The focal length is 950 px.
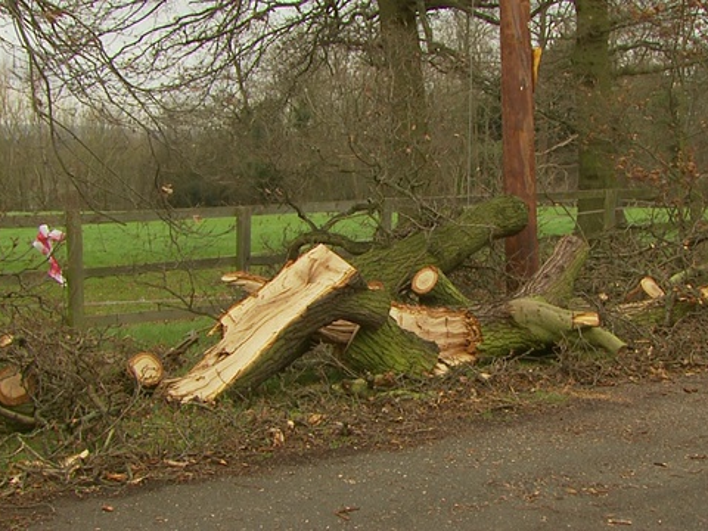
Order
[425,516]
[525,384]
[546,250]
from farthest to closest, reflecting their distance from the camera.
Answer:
[546,250]
[525,384]
[425,516]

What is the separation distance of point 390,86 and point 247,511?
9.79m

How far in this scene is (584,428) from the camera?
6436 mm

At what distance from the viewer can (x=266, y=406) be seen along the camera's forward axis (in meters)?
6.65

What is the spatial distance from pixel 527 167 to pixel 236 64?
7.28 metres

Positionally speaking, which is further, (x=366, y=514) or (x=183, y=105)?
(x=183, y=105)

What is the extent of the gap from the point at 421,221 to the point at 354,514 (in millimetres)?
5453

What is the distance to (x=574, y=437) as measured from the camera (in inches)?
245

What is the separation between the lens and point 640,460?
5.72m

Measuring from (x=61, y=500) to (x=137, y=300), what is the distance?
10.2 m

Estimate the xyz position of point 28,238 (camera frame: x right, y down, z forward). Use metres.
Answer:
(-6.37, -0.54, 18.92)

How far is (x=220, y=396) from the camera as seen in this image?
654cm

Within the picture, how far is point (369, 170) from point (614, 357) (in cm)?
445

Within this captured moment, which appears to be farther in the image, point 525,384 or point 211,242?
point 211,242

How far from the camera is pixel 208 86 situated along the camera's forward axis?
1538 cm

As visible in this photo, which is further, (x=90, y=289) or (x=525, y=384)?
(x=90, y=289)

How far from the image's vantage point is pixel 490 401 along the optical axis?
709cm

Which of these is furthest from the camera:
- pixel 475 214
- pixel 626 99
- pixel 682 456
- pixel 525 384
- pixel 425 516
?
pixel 626 99

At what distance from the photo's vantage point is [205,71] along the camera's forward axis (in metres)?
15.9

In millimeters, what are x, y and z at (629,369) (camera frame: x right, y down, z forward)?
(2358, 892, 8071)

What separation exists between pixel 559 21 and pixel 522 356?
448 inches

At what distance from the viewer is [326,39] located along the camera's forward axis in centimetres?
1716

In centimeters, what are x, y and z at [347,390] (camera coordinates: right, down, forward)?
(-5, 93, 711)
